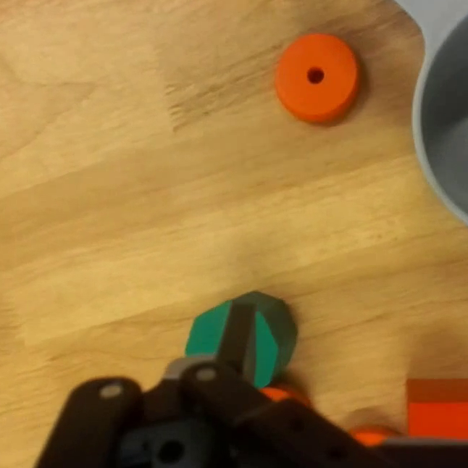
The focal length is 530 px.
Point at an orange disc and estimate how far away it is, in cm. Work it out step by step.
Location: (319, 66)
Endpoints: (317, 34), (317, 122)
Size in pixels = 122 − 34 = 88 px
Physical size ≈ 3.7 cm
Depth = focal length × physical size / size in pixels = 530 × 3.7 / 88 = 22.3 cm
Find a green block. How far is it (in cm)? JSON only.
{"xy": [277, 330], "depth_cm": 21.5}
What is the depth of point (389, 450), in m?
0.093
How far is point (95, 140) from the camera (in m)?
0.260
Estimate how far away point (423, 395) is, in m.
0.210
